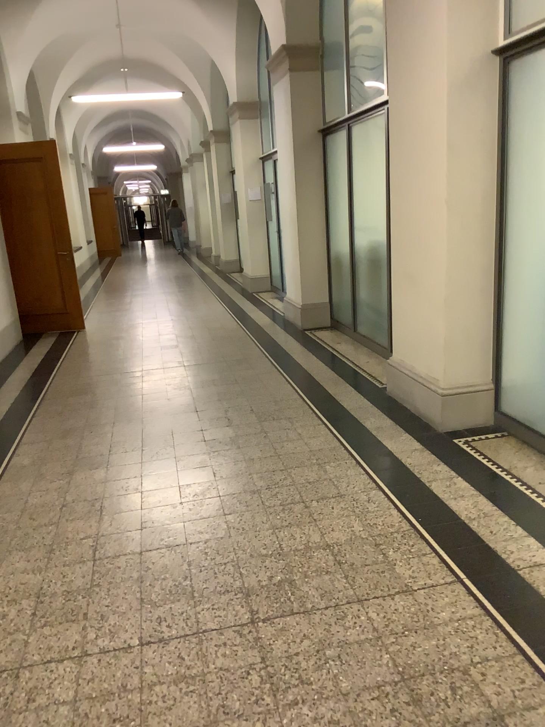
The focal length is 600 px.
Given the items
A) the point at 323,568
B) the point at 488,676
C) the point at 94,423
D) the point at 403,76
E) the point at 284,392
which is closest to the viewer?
the point at 488,676

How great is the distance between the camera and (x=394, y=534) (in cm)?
268

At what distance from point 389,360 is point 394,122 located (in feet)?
5.71

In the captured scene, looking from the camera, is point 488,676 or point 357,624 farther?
point 357,624

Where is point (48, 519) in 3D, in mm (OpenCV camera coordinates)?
(-1125, 790, 3018)

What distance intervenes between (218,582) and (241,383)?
2.66 metres

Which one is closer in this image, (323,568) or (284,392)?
(323,568)

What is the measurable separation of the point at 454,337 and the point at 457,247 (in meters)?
0.55

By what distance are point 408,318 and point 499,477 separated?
143 cm

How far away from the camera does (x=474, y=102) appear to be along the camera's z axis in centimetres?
339

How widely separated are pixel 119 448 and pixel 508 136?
3.00 meters

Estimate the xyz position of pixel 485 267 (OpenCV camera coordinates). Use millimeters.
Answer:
(1285, -573, 3670)

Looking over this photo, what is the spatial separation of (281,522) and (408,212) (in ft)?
7.22

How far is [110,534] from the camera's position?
9.30 feet

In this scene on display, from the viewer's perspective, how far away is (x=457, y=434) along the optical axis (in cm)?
374

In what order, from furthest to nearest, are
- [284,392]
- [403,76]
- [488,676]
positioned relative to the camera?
1. [284,392]
2. [403,76]
3. [488,676]

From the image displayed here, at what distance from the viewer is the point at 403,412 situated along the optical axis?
13.8 ft

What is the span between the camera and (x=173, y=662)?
2.02 meters

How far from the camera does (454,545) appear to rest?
8.37 feet

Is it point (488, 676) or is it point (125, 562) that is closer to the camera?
point (488, 676)

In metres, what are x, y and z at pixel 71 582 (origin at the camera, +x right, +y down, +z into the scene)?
(-0.84, 0.91, 2.49)

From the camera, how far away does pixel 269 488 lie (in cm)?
319

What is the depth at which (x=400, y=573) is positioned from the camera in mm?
2398
